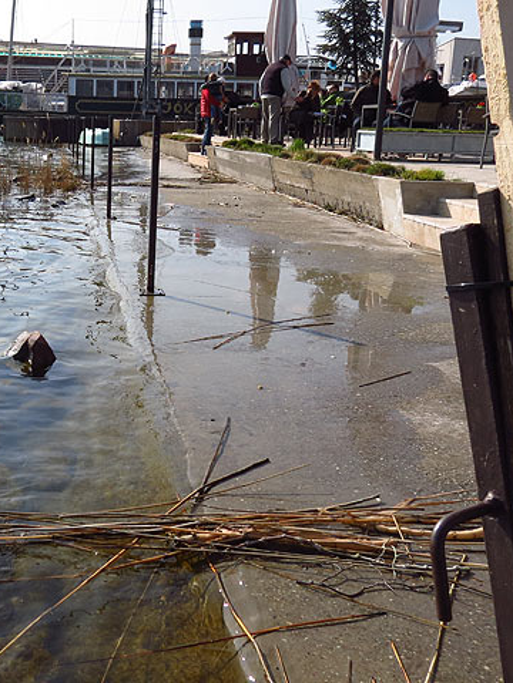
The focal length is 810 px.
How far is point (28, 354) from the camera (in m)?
4.53
